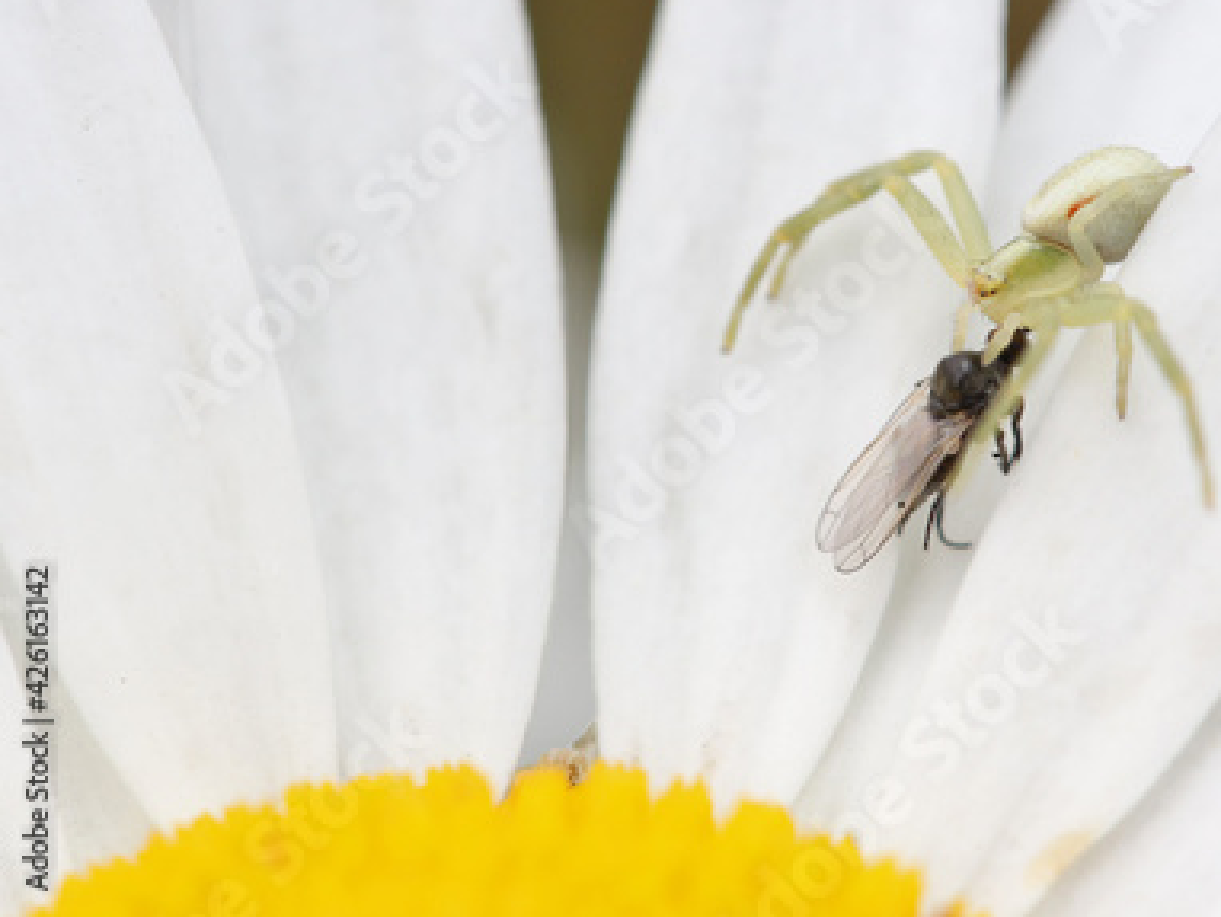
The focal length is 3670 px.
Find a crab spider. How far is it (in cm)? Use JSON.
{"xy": [1024, 263], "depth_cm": 7.4}
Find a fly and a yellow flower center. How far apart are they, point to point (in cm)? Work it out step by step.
Fly: at (918, 458), depth ≈ 7.4 cm
Yellow flower center: at (490, 854), depth ≈ 7.3 cm
Gap across the image ≈ 1.2 cm
Depth gap = 7.4 − 7.3 = 0.1 cm
Straight-line distance = √(gap across the image² + depth gap²) = √(1.2² + 0.1²) = 1.2 cm
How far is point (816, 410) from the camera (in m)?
0.078
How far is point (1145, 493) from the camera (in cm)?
7.3
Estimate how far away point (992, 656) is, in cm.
7.4
